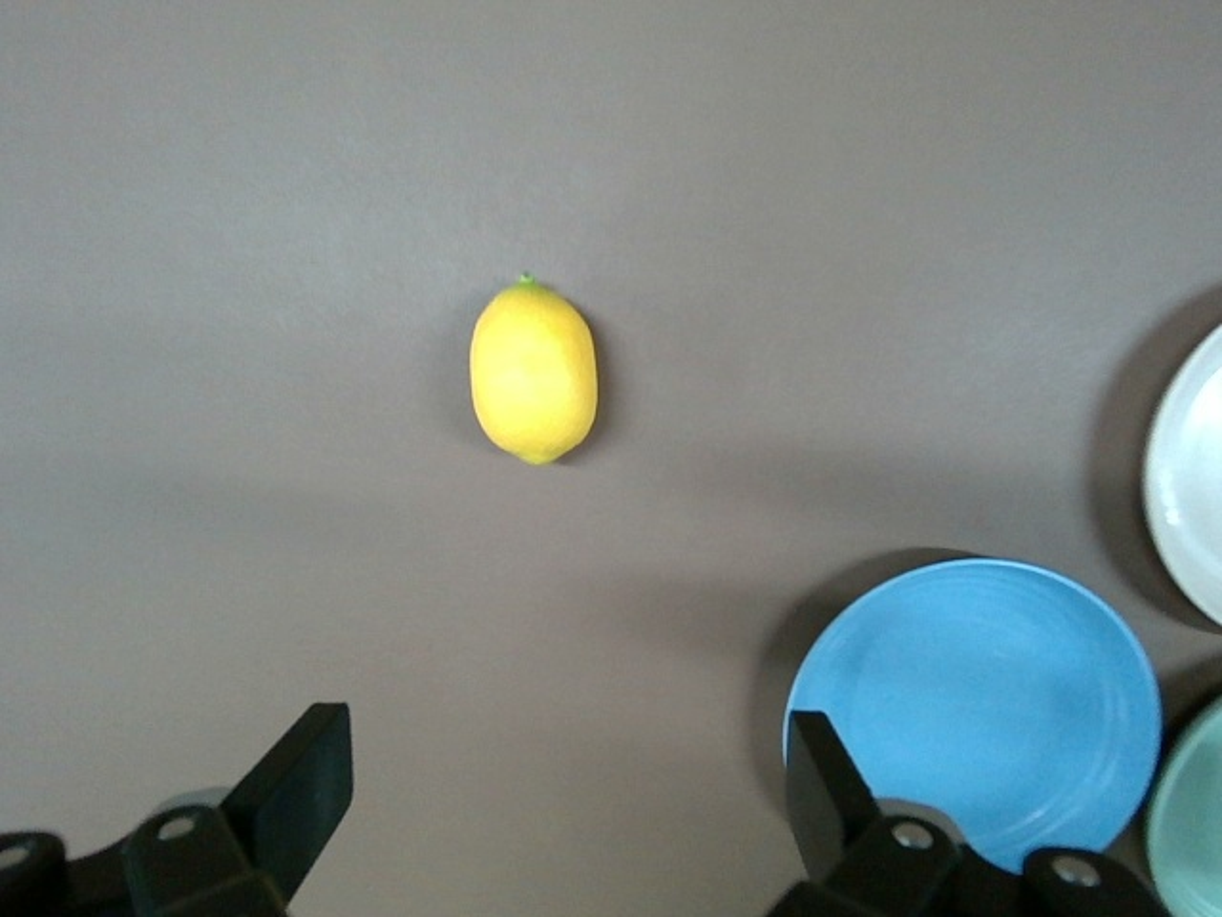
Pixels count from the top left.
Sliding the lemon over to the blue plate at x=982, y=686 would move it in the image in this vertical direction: down.
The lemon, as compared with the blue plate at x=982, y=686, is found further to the left in the image.
